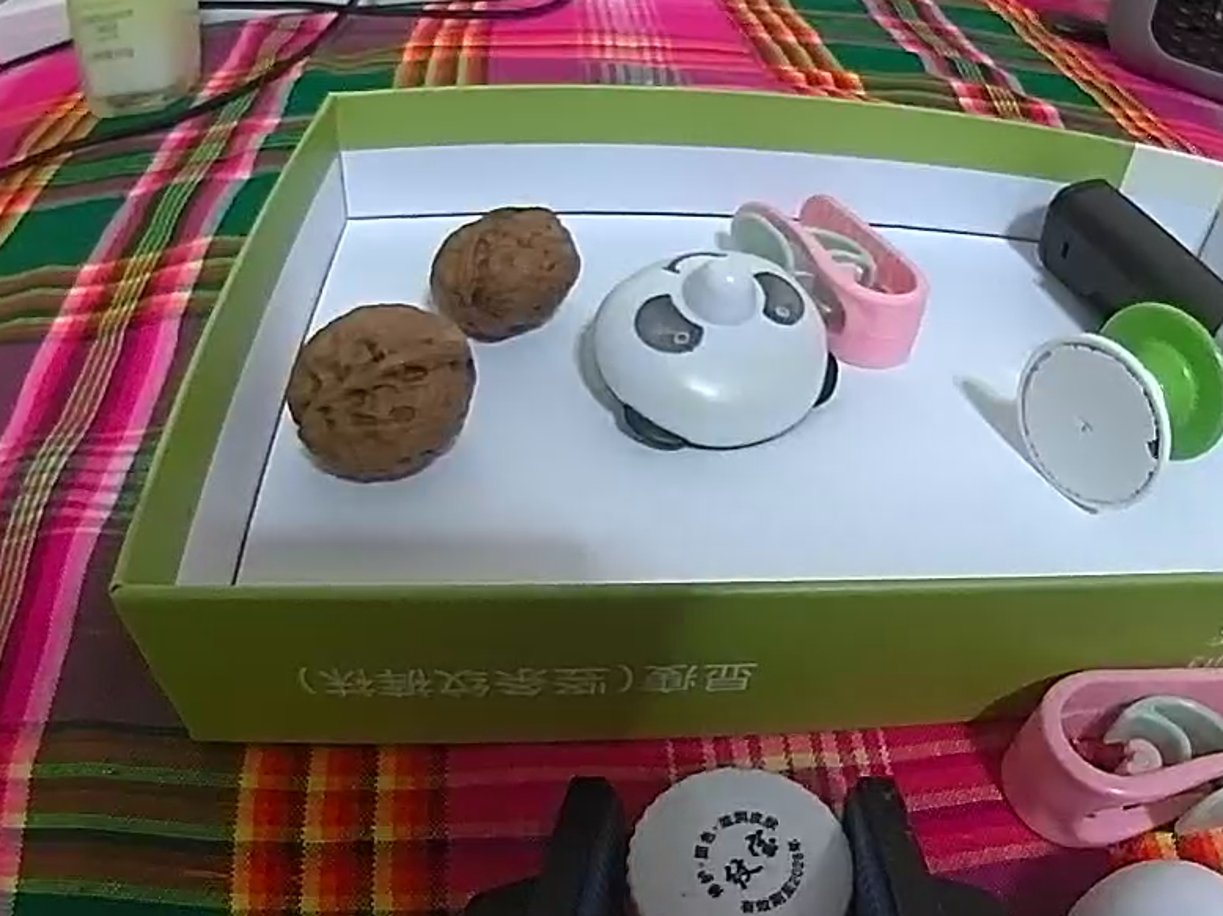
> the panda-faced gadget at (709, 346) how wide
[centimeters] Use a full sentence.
The width of the panda-faced gadget at (709, 346) is 4.3cm.
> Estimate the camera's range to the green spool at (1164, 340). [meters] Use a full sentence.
Along the camera's viewing axis, the green spool at (1164, 340) is 0.174m out.
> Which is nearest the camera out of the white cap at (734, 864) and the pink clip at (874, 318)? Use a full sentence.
Between the white cap at (734, 864) and the pink clip at (874, 318), the one closer to the camera is the white cap.
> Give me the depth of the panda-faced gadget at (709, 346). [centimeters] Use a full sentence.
The depth of the panda-faced gadget at (709, 346) is 16.9cm.
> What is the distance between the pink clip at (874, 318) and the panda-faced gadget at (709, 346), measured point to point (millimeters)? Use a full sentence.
The vector from the pink clip at (874, 318) to the panda-faced gadget at (709, 346) has a length of 39mm.
